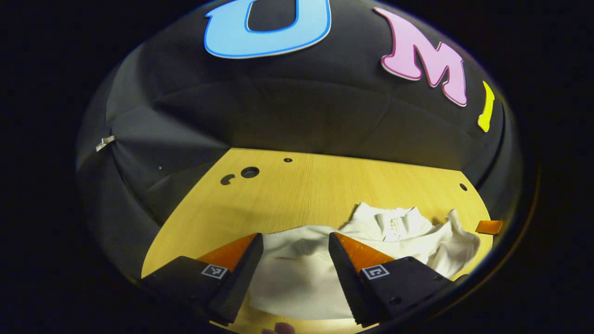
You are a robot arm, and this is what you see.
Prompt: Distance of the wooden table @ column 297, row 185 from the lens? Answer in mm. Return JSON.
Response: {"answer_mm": 373}

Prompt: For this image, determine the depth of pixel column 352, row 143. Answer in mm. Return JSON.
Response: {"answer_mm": 426}

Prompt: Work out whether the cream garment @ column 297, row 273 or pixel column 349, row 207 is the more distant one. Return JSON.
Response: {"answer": "pixel column 349, row 207"}

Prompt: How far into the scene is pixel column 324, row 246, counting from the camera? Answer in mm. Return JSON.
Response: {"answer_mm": 215}

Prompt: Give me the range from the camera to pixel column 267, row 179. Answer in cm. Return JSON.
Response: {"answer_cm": 39.4}

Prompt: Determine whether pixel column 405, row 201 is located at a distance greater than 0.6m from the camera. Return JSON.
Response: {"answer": false}

